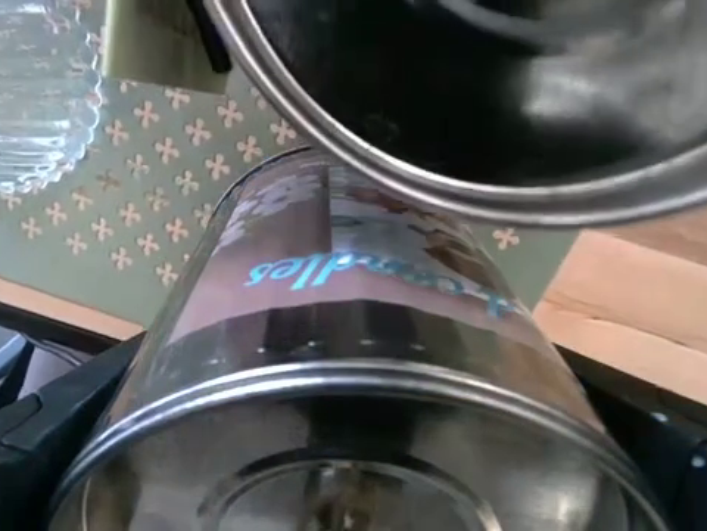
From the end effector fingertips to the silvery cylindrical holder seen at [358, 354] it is 2.1 inches.
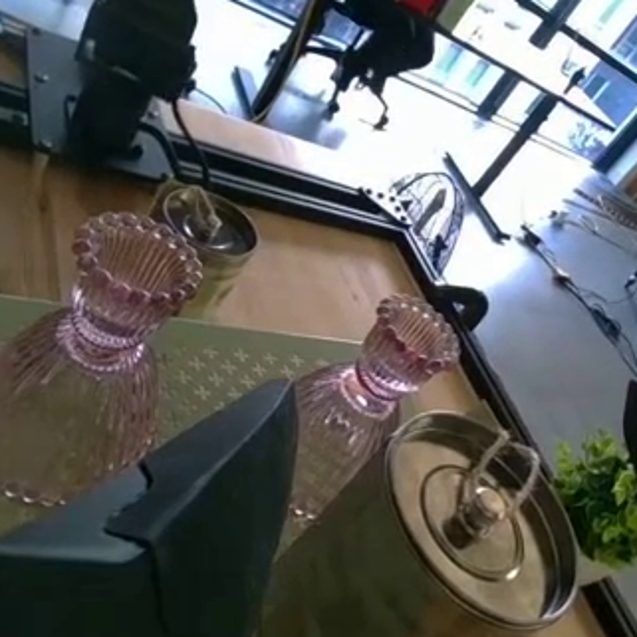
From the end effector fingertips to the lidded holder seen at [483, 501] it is 4.3 inches.
